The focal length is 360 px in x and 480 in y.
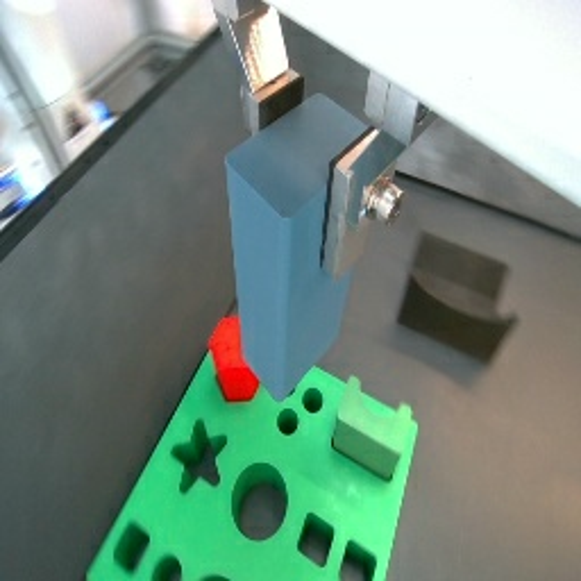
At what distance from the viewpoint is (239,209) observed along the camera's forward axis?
134 mm

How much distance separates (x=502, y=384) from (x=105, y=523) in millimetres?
463

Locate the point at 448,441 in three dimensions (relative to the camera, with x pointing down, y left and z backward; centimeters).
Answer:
(12.6, -18.6, -39.8)

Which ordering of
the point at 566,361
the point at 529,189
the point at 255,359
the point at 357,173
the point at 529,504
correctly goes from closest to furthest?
1. the point at 357,173
2. the point at 255,359
3. the point at 529,504
4. the point at 566,361
5. the point at 529,189

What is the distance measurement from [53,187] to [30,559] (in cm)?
27.1

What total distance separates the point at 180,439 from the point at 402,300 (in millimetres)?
291

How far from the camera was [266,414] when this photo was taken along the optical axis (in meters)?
0.369

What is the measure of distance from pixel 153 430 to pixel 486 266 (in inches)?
17.82

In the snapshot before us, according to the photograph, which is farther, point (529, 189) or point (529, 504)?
point (529, 189)

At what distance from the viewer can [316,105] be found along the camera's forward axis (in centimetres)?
14.5

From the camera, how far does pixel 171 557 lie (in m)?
0.316

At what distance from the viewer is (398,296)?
0.496 m

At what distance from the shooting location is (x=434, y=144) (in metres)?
0.585

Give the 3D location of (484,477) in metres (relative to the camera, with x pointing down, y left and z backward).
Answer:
(0.149, -0.216, -0.378)

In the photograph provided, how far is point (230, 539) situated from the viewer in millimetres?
314

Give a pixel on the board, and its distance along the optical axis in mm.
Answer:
(384, 489), 329 mm

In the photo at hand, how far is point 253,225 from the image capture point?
13.1 centimetres

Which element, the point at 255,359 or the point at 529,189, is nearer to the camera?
the point at 255,359
